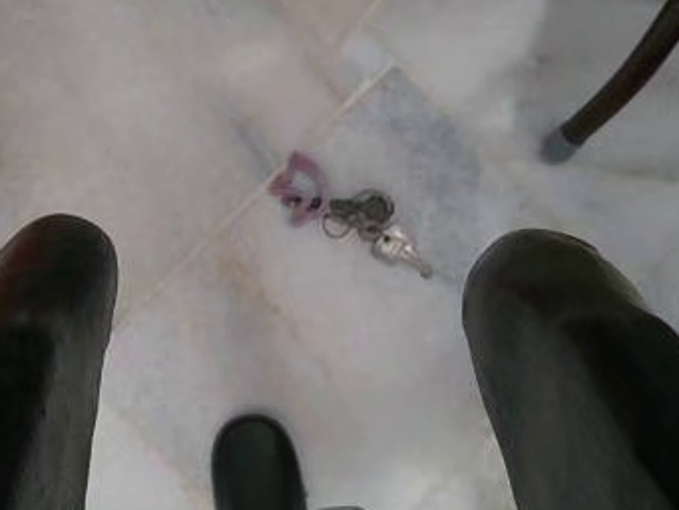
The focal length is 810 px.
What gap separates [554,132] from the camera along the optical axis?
2.301 ft

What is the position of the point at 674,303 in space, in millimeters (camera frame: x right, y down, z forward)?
(273, 40, 710)

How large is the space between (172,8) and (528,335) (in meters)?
0.63

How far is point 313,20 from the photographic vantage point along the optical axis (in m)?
0.68

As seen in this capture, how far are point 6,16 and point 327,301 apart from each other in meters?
0.36

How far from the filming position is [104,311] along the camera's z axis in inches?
3.89

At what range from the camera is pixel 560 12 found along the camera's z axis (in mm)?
709

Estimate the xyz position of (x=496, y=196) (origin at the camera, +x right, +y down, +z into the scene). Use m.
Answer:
(0.127, -0.049, 0.693)

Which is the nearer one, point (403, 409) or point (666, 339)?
point (666, 339)

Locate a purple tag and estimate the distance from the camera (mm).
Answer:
(285,190), 668 mm

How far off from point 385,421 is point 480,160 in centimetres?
22.9

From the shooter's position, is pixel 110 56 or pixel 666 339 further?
pixel 110 56

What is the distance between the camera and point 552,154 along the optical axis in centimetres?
70.0

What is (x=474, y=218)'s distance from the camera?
0.69 metres

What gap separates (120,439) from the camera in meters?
0.64

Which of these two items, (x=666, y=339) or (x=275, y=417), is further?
(x=275, y=417)

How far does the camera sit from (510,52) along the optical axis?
0.70 metres

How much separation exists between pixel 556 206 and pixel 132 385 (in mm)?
380
